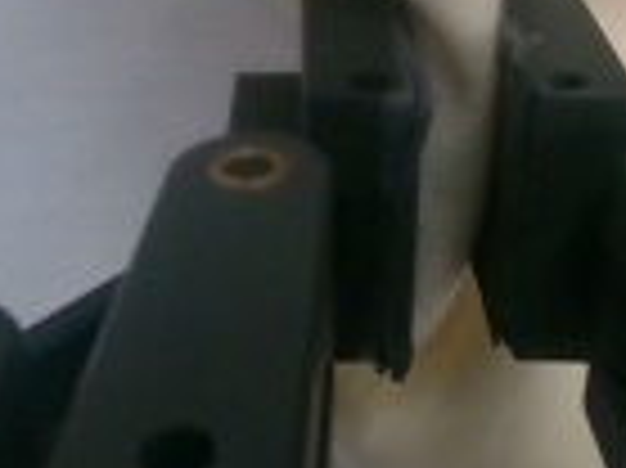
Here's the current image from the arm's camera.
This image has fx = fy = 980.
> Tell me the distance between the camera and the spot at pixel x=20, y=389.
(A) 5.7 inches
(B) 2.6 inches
B
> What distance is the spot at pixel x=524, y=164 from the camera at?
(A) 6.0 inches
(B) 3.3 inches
B
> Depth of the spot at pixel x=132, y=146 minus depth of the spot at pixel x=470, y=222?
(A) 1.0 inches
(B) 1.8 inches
A
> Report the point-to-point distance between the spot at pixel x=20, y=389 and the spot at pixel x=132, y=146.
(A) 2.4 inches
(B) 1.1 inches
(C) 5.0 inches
A
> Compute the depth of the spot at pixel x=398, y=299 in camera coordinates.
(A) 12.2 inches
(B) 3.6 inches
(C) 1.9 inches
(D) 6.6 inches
B
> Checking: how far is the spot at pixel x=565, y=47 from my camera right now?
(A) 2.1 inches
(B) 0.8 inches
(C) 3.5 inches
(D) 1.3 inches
C
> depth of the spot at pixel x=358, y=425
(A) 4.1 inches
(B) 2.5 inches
A
